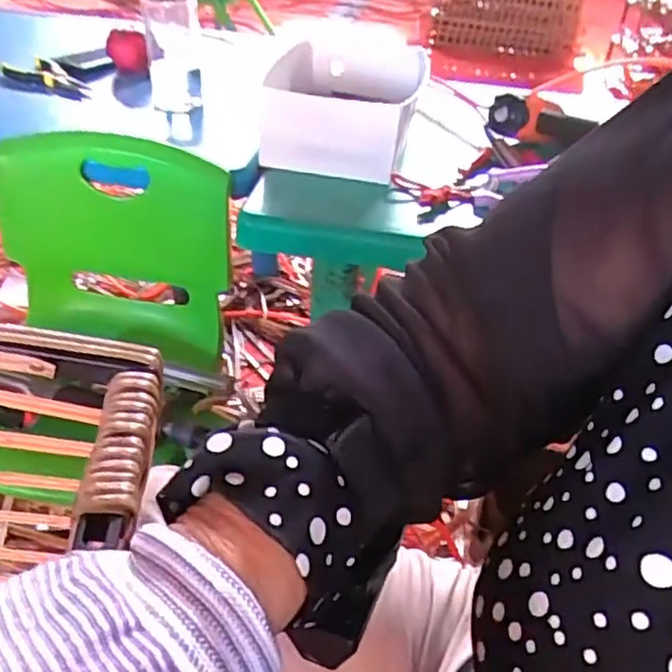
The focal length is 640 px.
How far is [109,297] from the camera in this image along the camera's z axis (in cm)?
85.4

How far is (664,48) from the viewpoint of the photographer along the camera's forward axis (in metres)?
2.323

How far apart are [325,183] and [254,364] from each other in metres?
0.550

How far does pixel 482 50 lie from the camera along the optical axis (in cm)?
251.1

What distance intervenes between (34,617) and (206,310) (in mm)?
692

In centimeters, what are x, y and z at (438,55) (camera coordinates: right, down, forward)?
(38.5, -105.4, 242.2)

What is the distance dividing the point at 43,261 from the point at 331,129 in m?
0.405

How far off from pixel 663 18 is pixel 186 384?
234.3 centimetres

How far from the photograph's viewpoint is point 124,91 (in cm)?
97.1

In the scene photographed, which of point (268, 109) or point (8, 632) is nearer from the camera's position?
point (8, 632)

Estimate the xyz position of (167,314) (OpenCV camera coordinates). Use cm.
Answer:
(-22.4, -2.8, 85.9)

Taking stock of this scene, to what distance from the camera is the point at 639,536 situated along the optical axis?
185mm

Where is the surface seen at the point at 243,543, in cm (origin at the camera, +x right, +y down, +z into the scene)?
(-3.0, 6.6, 20.5)

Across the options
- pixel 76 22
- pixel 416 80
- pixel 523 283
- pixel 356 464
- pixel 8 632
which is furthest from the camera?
pixel 76 22

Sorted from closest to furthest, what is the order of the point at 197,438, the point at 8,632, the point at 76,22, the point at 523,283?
the point at 8,632 < the point at 523,283 < the point at 197,438 < the point at 76,22

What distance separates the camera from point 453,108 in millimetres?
923

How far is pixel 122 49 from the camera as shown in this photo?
98.7 cm

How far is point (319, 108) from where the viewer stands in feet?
2.291

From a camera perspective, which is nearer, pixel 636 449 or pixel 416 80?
pixel 636 449

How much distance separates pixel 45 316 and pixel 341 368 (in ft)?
2.335

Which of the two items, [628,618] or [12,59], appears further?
[12,59]

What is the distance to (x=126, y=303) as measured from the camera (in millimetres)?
857

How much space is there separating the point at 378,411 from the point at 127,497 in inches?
4.01
